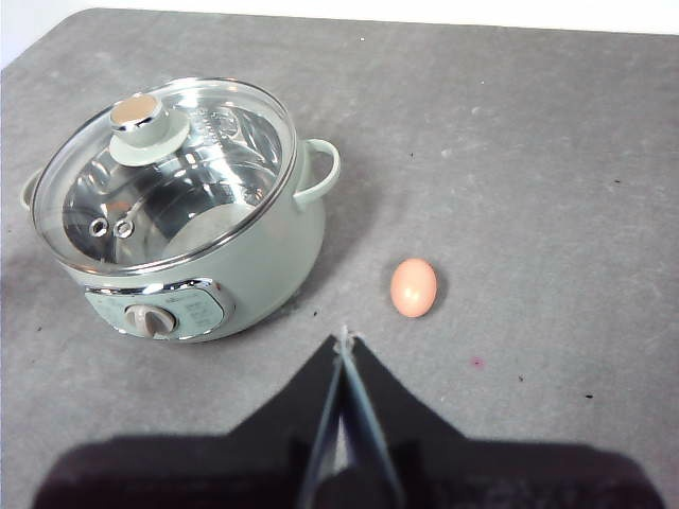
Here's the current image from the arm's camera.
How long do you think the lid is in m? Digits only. 0.243
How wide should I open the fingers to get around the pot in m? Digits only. 0.236
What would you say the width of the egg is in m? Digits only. 0.041
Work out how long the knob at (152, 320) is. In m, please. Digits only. 0.041
